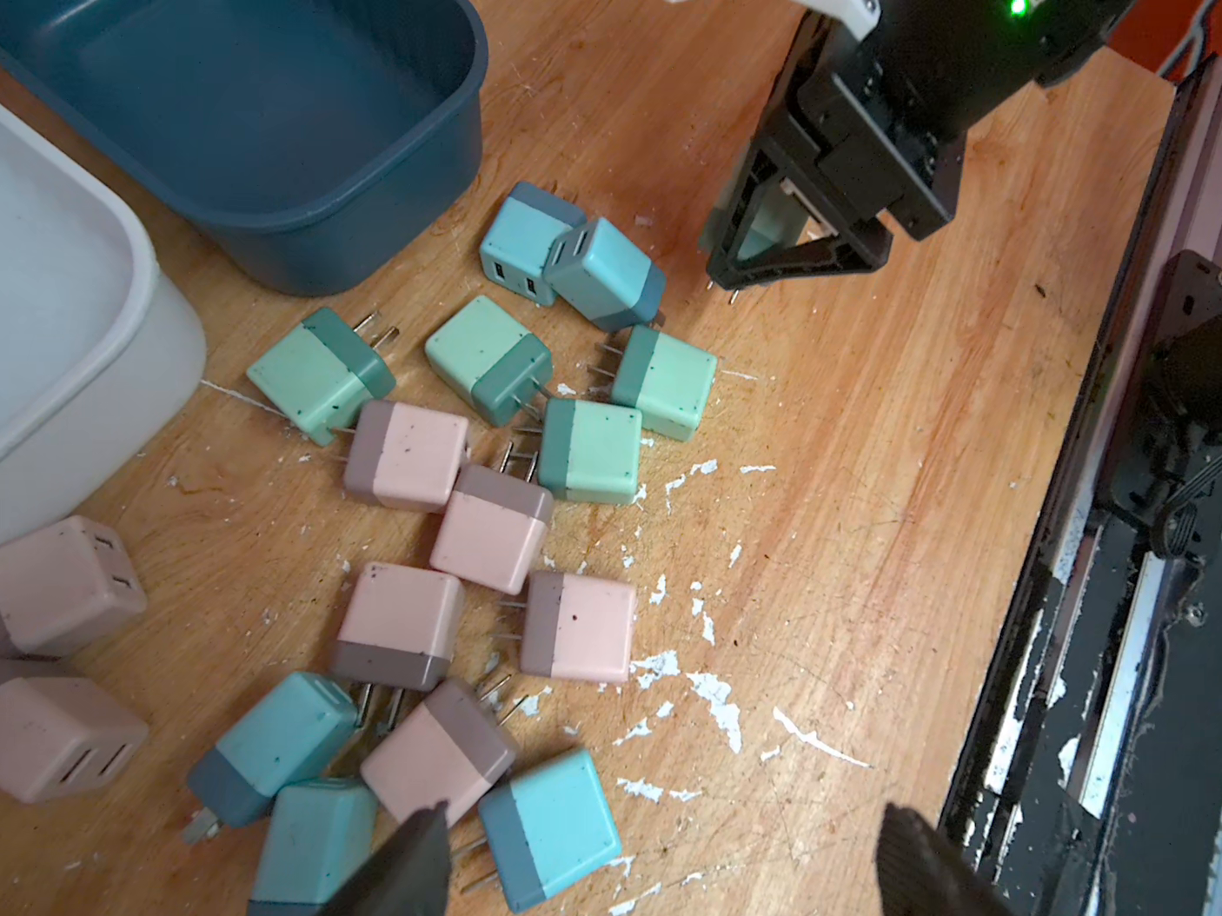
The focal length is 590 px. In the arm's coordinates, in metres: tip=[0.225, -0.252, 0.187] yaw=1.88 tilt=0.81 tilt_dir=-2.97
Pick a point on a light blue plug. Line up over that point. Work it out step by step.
Light blue plug: at (549, 831)
Where the gripper would land: (603, 762)
Gap right in the image ≈ -0.021 m
Gap up in the image ≈ -0.021 m
Image right, in the arm's axes = (cos(yaw), sin(yaw)) = (cos(1.88), sin(1.88)) = (-0.304, 0.953)
Image up, in the arm's axes = (-sin(yaw), cos(yaw)) = (-0.953, -0.304)
Move = gap right · image right + gap up · image up = -0.021 · (-0.304, 0.953) + (-0.021) · (-0.953, -0.304) = (0.026, -0.014) m
Goal = tip + move = (0.225, -0.252) + (0.026, -0.014) = (0.251, -0.266) m
Distance to move = √(0.026² + (-0.014)²) = 0.030 m
Lined up to begin with (within 0.02 m)? 0.030 ≥ 0.02, so no
